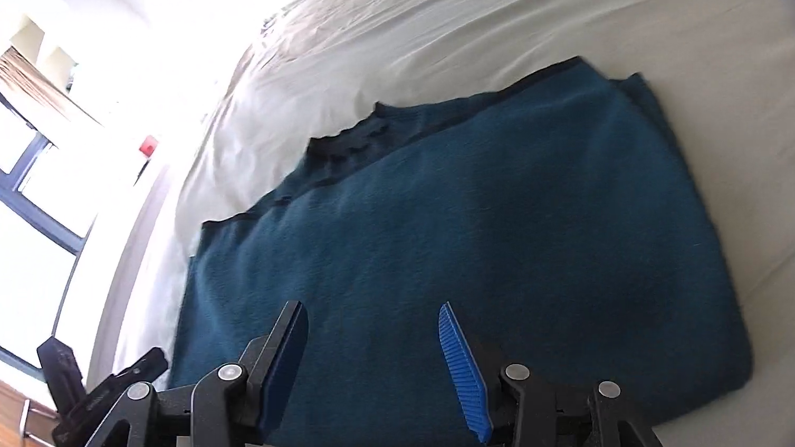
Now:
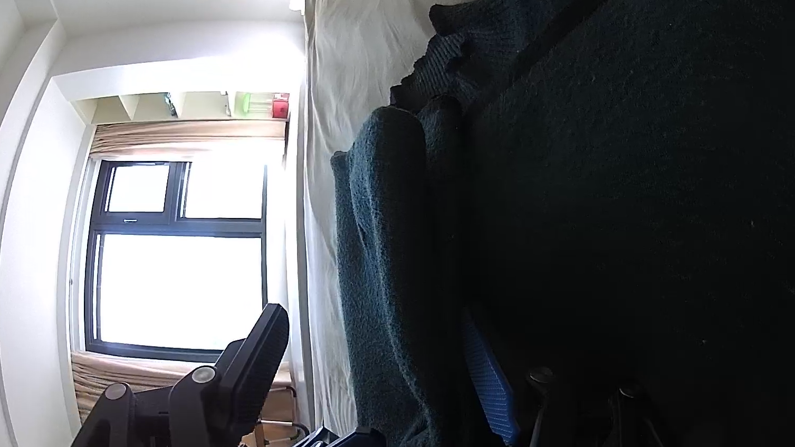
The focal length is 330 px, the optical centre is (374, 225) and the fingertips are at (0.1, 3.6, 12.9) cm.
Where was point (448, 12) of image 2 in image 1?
[383, 108]
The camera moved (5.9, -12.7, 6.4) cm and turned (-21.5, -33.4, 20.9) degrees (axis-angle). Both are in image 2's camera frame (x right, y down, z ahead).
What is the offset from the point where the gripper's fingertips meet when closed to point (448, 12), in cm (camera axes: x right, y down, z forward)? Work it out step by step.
Match in image 1: (383, 108)
Lens distortion: too large to triangulate
Depth ≈ 14.2 cm
Right of the camera ≈ 3.8 cm
Down from the camera ≈ -11.0 cm
From the fingertips = (right, down, depth) - fingertips = (3.8, -11.0, 14.2) - (0.1, 3.6, 12.9) = (3.7, -14.6, 1.3) cm
Between the fingers? no
